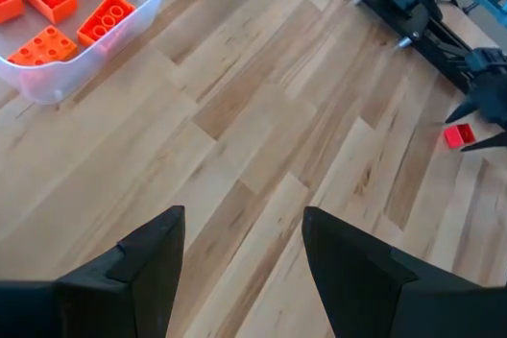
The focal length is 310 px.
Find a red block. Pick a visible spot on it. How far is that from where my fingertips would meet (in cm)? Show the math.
Where the fingertips would meet: at (249, 222), depth ≈ 11.0 cm
Red block: at (459, 134), depth ≈ 47.4 cm
Ahead = object depth - fingertip depth = 47.4 - 11.0 = 36.4 cm
Right of the fingertips ≈ 35.7 cm
Down from the fingertips ≈ -7.0 cm
Straight-line distance = sqrt(ahead^2 + right^2 + down^2) = sqrt(36.4^2 + 35.7^2 + (-7.0)^2) = 51.5 cm
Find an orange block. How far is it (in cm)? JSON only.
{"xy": [51, 48], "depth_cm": 29.7}
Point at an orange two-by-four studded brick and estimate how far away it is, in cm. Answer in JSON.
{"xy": [115, 8], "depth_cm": 32.8}
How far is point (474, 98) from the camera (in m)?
0.446
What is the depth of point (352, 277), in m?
0.077
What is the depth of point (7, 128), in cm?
28.8
